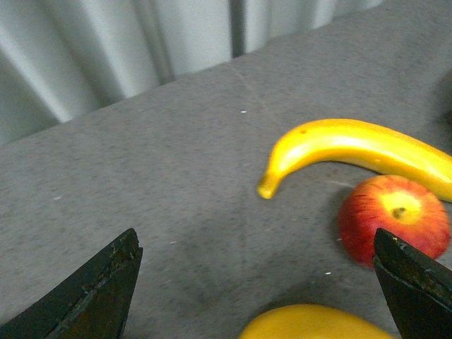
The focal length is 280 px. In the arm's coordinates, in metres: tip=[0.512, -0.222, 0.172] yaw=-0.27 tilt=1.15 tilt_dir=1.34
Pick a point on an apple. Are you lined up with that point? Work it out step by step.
Apple: pixel (391, 203)
Going straight down, the gripper lands at: (246, 309)
Gap right in the picture ≈ 0.101 m
Gap up in the picture ≈ 0.056 m
Picture right, in the arm's axes = (cos(yaw), sin(yaw)) = (cos(-0.27), sin(-0.27)) = (0.964, -0.267)
Picture up, in the arm's axes = (-sin(yaw), cos(yaw)) = (0.267, 0.964)
Move = gap right · picture right + gap up · picture up = 0.101 · (0.964, -0.267) + 0.056 · (0.267, 0.964) = (0.112, 0.027) m
Goal = tip + move = (0.512, -0.222) + (0.112, 0.027) = (0.624, -0.195) m
Length of the move = √(0.112² + 0.027²) = 0.115 m
Lined up (within 0.02 m)? 0.115 ≥ 0.02, so no
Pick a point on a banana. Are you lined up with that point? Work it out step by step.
Banana: pixel (378, 148)
Going straight down, the gripper lands at: (246, 309)
Gap right in the picture ≈ 0.123 m
Gap up in the picture ≈ 0.126 m
Picture right, in the arm's axes = (cos(yaw), sin(yaw)) = (cos(-0.27), sin(-0.27)) = (0.964, -0.267)
Picture up, in the arm's axes = (-sin(yaw), cos(yaw)) = (0.267, 0.964)
Move = gap right · picture right + gap up · picture up = 0.123 · (0.964, -0.267) + 0.126 · (0.267, 0.964) = (0.152, 0.089) m
Goal = tip + move = (0.512, -0.222) + (0.152, 0.089) = (0.664, -0.133) m
Length of the move = √(0.152² + 0.089²) = 0.176 m
Lined up (within 0.02 m)? 0.176 ≥ 0.02, so no
